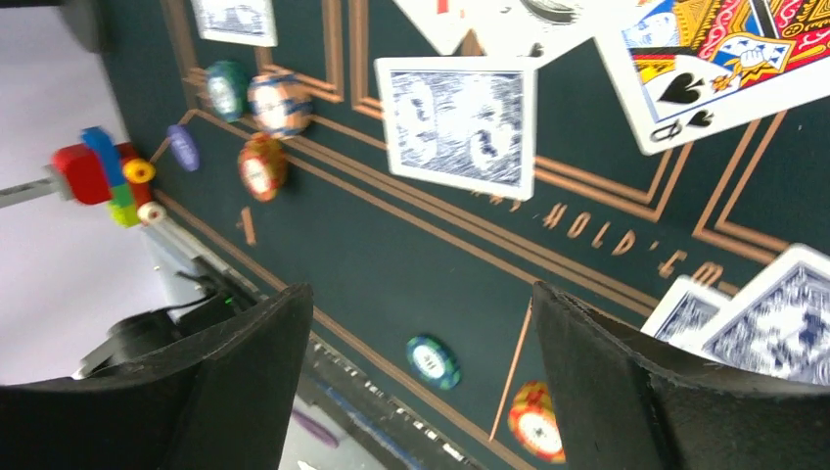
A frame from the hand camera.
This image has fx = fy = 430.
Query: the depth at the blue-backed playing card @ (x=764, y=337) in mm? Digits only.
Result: 159
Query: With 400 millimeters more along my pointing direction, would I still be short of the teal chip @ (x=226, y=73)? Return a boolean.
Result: false
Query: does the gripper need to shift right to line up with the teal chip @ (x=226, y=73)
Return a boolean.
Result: false
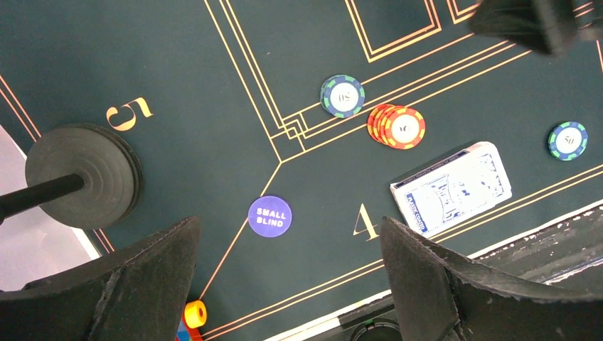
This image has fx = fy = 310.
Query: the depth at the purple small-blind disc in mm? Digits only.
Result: 331
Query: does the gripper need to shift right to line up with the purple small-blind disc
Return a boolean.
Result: false
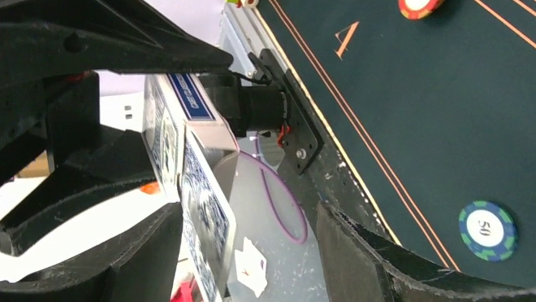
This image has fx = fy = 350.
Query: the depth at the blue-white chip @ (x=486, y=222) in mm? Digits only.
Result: 256
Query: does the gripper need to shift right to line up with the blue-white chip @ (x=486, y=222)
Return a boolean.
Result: true
